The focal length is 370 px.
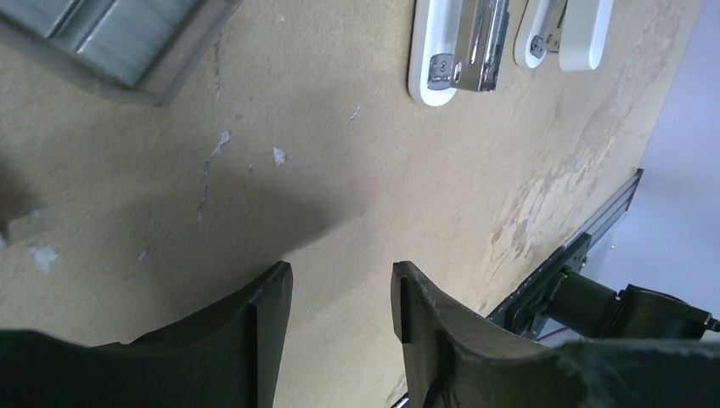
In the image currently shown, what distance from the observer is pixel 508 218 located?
29.6 centimetres

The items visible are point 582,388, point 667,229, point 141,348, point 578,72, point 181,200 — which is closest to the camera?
point 582,388

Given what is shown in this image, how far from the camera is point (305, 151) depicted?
13.7 centimetres

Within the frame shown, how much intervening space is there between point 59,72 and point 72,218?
3.7 cm

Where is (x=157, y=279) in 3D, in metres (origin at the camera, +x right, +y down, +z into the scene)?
(-0.067, 0.023, 0.117)

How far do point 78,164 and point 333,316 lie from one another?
130mm

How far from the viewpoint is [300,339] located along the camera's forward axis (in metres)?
0.18

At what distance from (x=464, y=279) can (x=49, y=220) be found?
252 millimetres

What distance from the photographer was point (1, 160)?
82 millimetres

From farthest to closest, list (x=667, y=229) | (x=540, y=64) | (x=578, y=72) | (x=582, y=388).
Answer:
(x=667, y=229) → (x=578, y=72) → (x=540, y=64) → (x=582, y=388)

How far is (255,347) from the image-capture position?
0.09 m

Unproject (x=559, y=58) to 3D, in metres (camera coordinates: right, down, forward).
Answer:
(0.103, -0.079, 0.192)

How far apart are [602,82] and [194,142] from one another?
13.90 inches

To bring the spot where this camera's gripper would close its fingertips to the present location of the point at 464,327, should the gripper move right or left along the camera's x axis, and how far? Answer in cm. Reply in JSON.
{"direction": "right", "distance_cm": 3.0}

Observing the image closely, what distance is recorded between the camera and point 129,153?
98 mm

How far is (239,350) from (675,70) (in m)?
0.66

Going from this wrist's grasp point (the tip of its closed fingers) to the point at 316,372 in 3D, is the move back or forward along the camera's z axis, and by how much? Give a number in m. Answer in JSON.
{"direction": "forward", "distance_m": 0.048}

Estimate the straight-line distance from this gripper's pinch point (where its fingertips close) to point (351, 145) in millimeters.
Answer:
51

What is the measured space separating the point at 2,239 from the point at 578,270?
0.57m

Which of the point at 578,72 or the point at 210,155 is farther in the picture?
the point at 578,72

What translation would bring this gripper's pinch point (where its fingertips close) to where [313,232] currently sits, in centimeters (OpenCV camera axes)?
(-1.4, -1.4, 0.7)

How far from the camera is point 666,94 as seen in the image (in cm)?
52.4

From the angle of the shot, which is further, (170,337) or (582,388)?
(170,337)

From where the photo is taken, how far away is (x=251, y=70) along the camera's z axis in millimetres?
112

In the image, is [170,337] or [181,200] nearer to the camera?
[170,337]

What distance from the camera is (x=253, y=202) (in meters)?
0.13

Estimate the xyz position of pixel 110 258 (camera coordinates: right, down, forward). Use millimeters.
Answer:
(-74, 15, 105)
